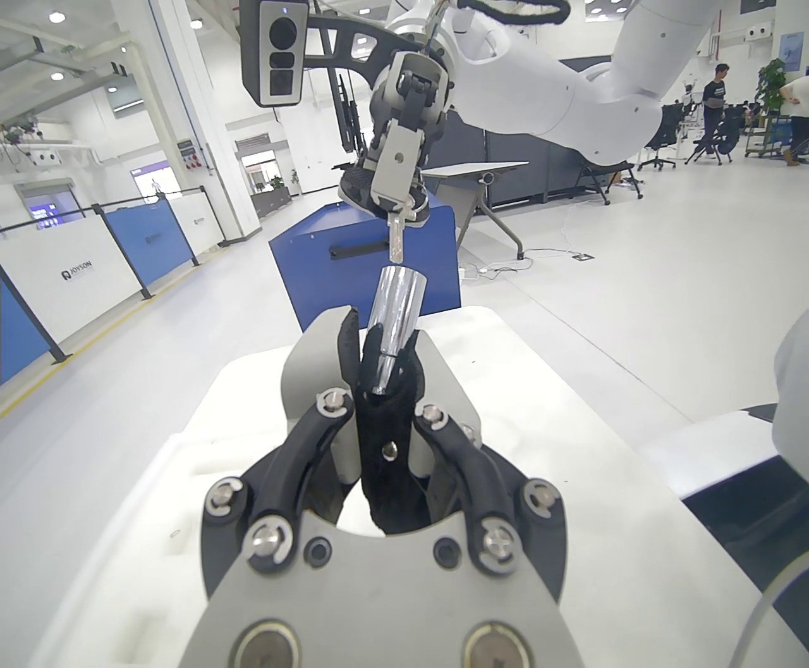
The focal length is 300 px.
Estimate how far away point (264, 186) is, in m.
6.435
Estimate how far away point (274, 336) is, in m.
2.157
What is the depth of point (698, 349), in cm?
126.2
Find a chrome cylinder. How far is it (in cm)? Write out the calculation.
Position in the image: (400, 291)
Edge pixels: (373, 392), (407, 267)
Apparent span = √((407 - 373)² + (392 - 267)²) = 130 px
Physical span ≈ 5.1 cm
Depth = focal length · physical span / apparent span = 300 · 5.1 / 130 = 11.8 cm
